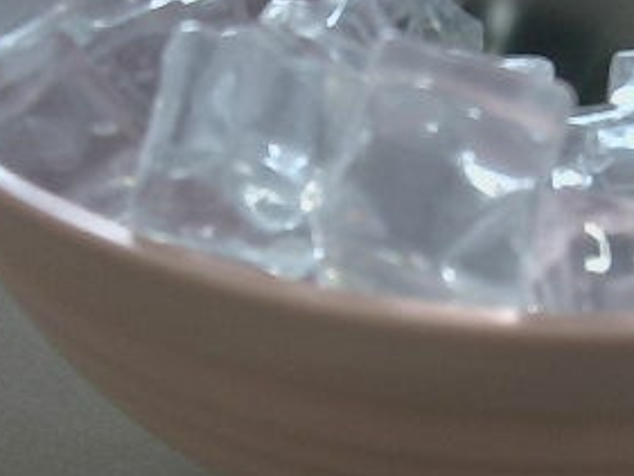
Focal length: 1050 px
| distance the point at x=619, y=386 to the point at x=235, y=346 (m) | 0.042 |
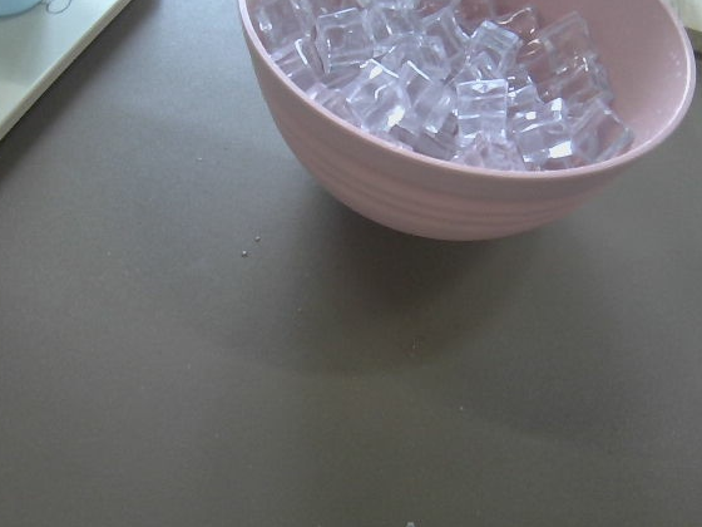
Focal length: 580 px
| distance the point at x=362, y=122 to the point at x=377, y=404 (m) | 0.123 |
